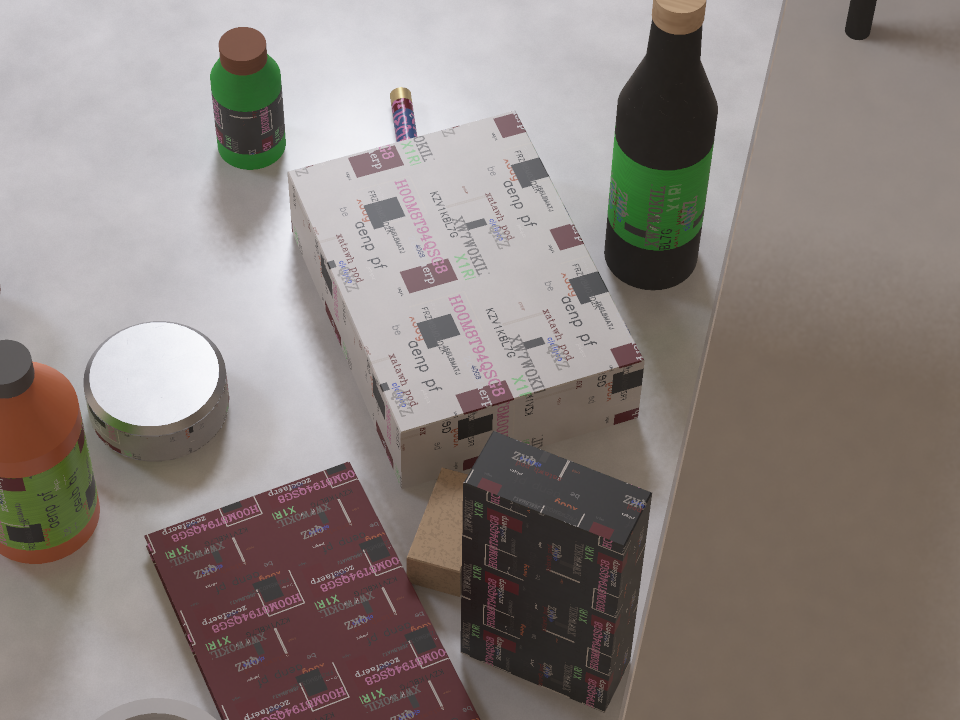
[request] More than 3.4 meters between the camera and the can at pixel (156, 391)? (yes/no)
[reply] No.
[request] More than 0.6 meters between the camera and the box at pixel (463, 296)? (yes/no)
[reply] Yes.
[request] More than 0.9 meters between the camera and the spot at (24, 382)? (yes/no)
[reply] Yes.
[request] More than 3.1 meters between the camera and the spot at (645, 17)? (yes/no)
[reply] No.
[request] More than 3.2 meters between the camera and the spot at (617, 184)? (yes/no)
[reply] No.
